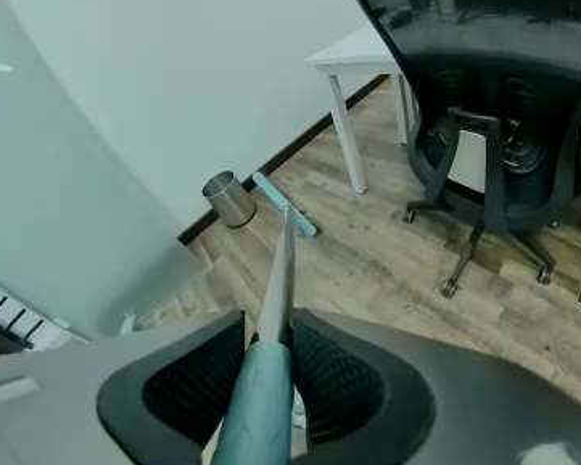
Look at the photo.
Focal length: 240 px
> Checking: how far is point <346, 82> from my camera right now?
[A] 69 inches
[B] 144 inches
[C] 303 inches
[A]
> Could you check which is nearer to the camera, point <383, 235> or point <482, 327>?
[A] point <383, 235>
[B] point <482, 327>
[B]
> How far off is point <227, 50> from whoever took this picture?
[A] 28 inches
[B] 44 inches
[B]
> Let me know the depth of point <473, 274>.
[A] 131 inches
[B] 65 inches
[C] 32 inches
[D] 16 inches
[C]
> Tell me which of point <412, 108> and point <306, 71> sits nearer to the lens.
[A] point <306, 71>
[B] point <412, 108>
[B]
> In three-dimensional space, how far apart are point <412, 108> and point <473, 274>?
[A] 23 inches
[B] 37 inches
[C] 97 inches
[D] 59 inches
[B]
> Please estimate how far point <383, 235> lies from point <306, 71>.
[A] 20 inches
[B] 49 inches
[C] 31 inches
[B]
